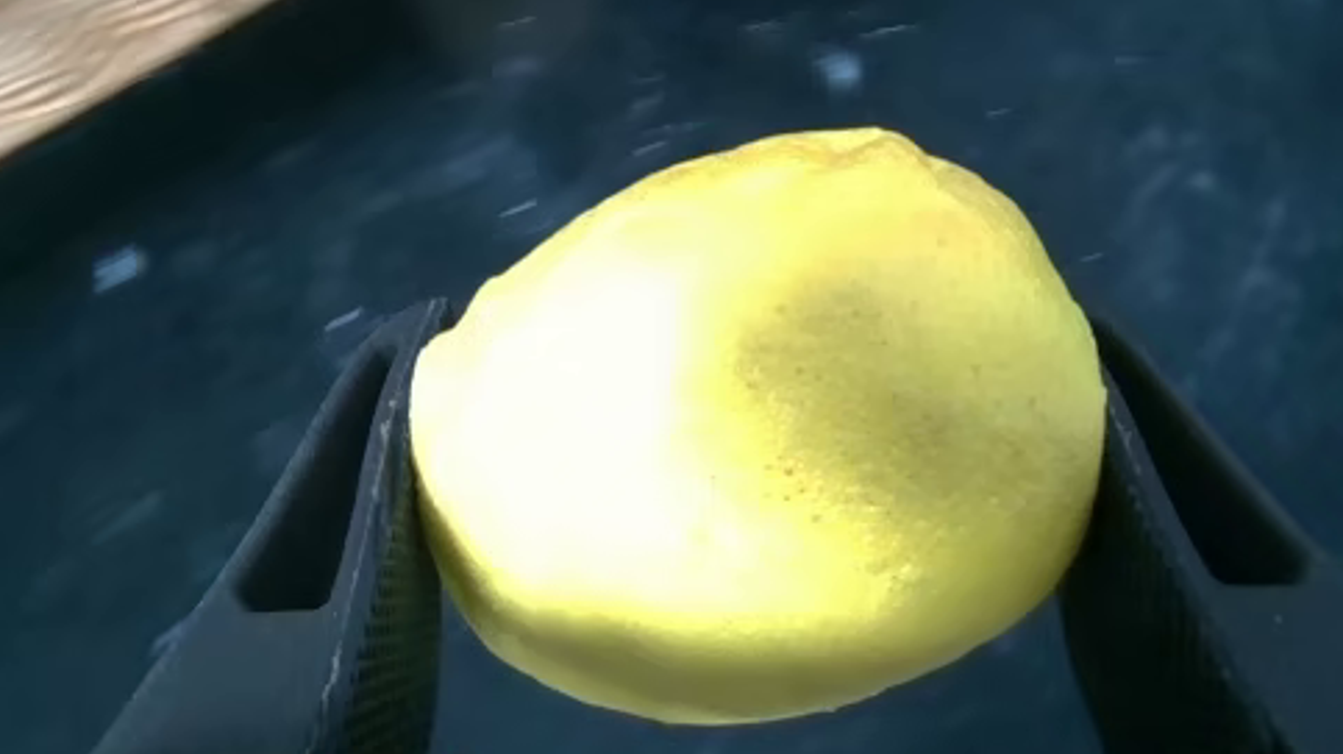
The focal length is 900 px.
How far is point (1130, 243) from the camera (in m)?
0.219
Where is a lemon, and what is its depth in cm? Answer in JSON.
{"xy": [760, 399], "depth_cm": 7.6}
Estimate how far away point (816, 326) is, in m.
0.078
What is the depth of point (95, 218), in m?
0.182
